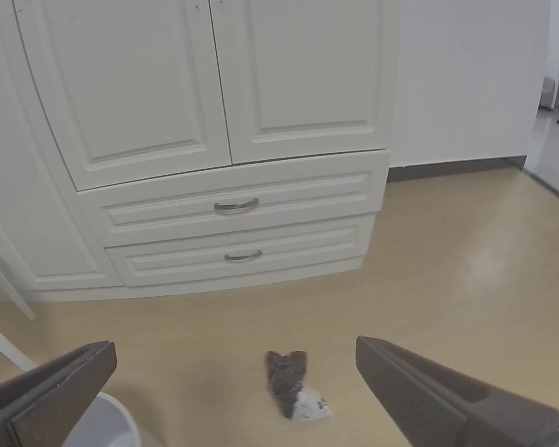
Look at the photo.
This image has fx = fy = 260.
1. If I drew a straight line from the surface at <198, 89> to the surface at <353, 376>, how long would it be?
About 76.7 cm.
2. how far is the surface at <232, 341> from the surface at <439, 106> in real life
About 143.2 cm.
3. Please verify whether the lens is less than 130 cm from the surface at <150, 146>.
Yes.
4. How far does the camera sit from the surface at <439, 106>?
About 120.5 cm.
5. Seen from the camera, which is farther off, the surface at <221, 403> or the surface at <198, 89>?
The surface at <221, 403>.
